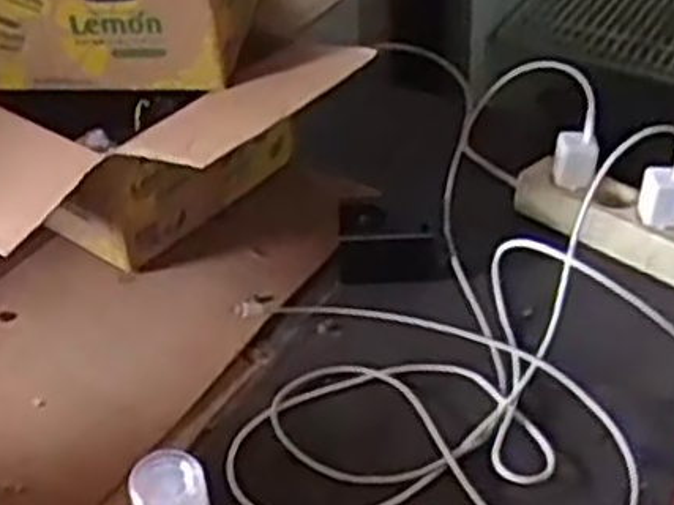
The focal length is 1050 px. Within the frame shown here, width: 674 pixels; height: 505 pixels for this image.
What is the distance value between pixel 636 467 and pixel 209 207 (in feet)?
1.452

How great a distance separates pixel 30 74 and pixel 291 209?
0.283 m

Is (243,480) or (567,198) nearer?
(243,480)

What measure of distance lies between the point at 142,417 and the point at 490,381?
269 mm

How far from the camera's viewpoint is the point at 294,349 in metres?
0.880

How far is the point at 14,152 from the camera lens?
88.8 centimetres

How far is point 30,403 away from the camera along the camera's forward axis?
0.821m

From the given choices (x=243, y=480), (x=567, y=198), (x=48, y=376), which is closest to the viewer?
(x=243, y=480)

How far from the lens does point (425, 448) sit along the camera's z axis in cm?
77.0

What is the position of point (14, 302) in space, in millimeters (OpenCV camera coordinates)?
(-283, 44, 903)

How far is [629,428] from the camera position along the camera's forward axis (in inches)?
31.87

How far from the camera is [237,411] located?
2.690 ft

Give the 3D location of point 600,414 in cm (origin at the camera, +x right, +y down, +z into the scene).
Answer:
(19.0, 11.7, 79.4)

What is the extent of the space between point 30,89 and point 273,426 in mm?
388

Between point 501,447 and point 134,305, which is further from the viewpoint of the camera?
point 134,305

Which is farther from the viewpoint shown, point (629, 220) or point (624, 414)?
point (629, 220)

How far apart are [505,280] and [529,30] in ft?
1.720

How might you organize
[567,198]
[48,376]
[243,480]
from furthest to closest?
1. [567,198]
2. [48,376]
3. [243,480]

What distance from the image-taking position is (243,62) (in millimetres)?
991

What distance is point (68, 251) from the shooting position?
953 millimetres

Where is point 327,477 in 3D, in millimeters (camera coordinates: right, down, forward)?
(-8, 161, 762)

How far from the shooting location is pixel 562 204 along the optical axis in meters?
0.974

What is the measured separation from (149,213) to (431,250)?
0.256 metres
